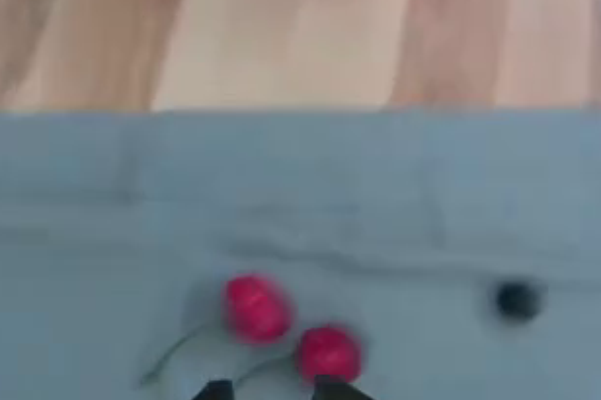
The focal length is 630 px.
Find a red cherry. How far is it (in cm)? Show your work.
Position in the image: (328, 350)
Opposite edges: (297, 355), (359, 352)
Size in the image = sqrt((359 - 297)**2 + (355 - 352)**2) = 62 px
Physical size ~ 2.1 cm
Distance from the camera = focal length * physical size / size in the image = 630 * 2.1 / 62 = 21.3 cm
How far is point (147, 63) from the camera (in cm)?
22.2
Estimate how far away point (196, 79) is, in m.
0.226
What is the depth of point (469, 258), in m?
0.234
